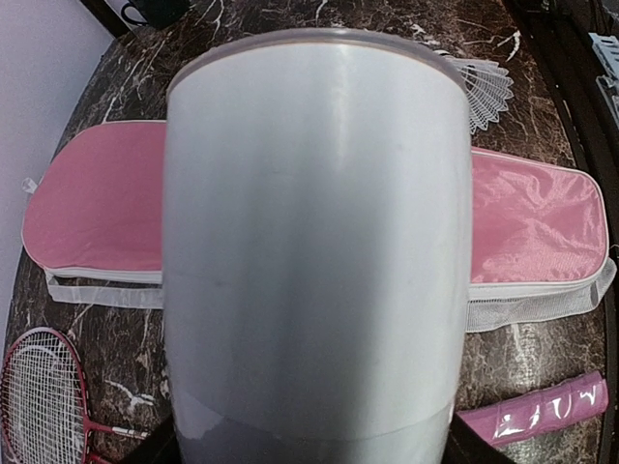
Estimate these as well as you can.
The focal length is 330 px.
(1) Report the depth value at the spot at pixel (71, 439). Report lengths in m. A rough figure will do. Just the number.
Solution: 0.25
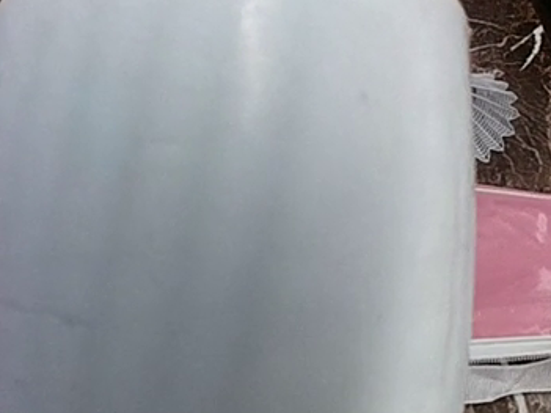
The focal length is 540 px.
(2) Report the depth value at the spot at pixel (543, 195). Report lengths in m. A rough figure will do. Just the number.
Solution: 0.28
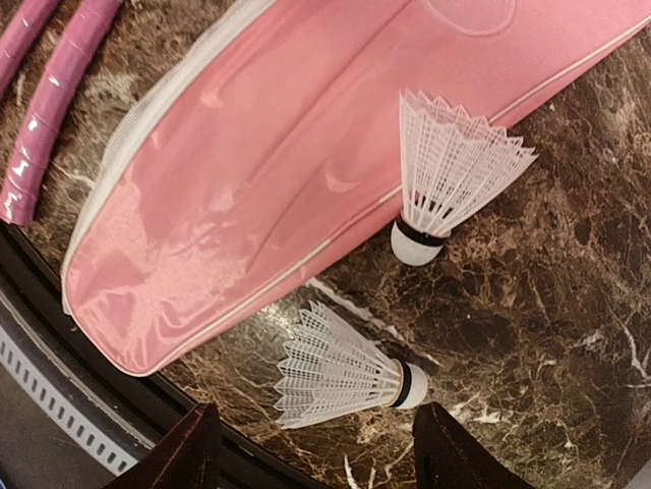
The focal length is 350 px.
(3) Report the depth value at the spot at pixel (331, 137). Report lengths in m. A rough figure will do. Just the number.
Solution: 0.17
